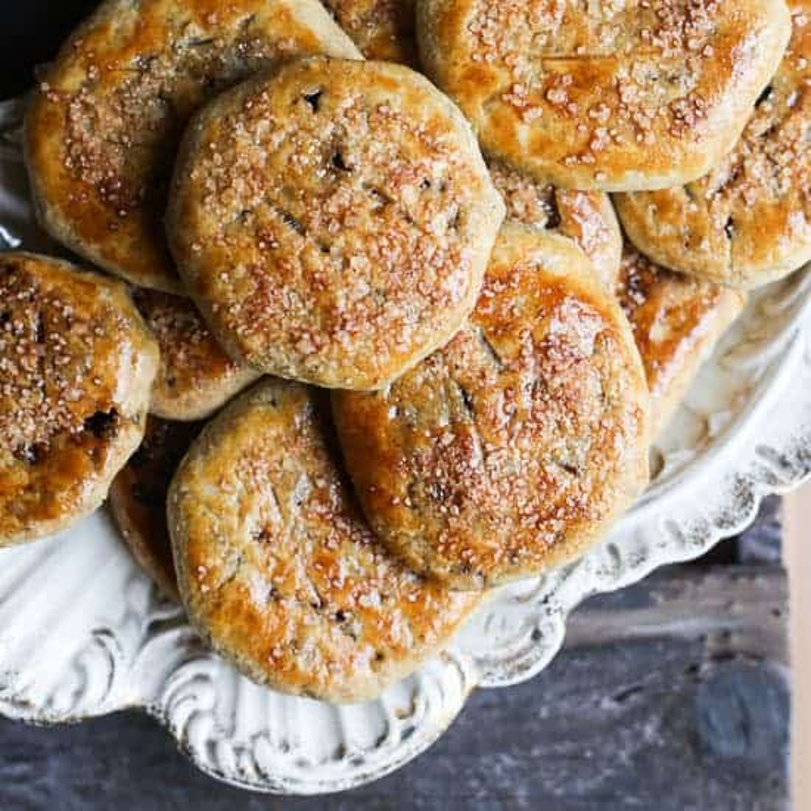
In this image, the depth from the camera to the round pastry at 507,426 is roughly 427 mm.
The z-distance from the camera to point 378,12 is 432 mm.
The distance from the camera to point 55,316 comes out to 423 mm.
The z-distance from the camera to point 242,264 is 407 mm.
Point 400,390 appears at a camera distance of 426 mm.
